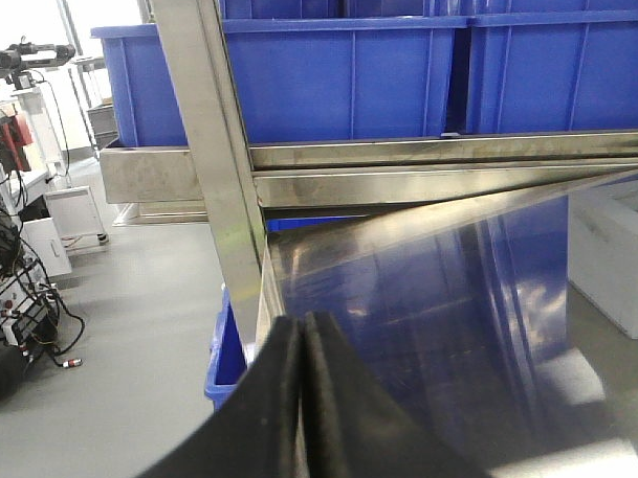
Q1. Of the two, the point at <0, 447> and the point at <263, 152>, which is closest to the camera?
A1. point at <263, 152>

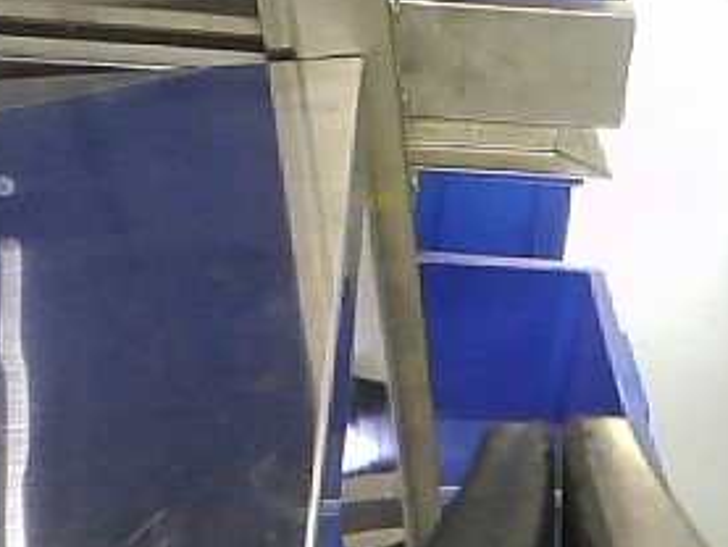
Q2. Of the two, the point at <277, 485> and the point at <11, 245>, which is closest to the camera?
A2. point at <277, 485>

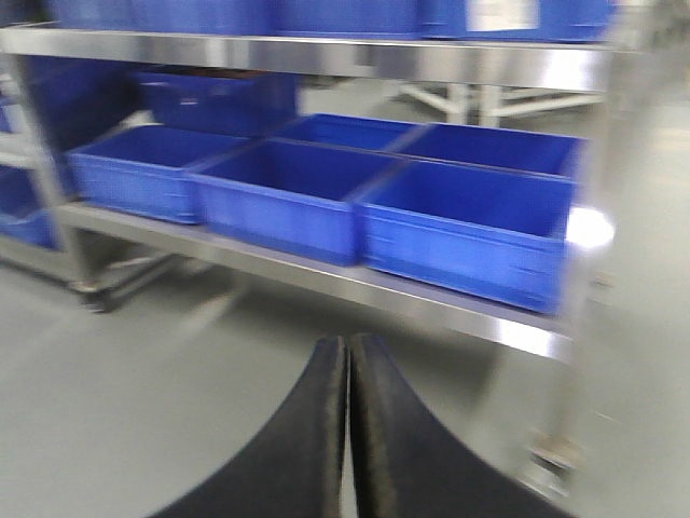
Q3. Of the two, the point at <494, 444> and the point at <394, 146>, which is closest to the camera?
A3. point at <494, 444>

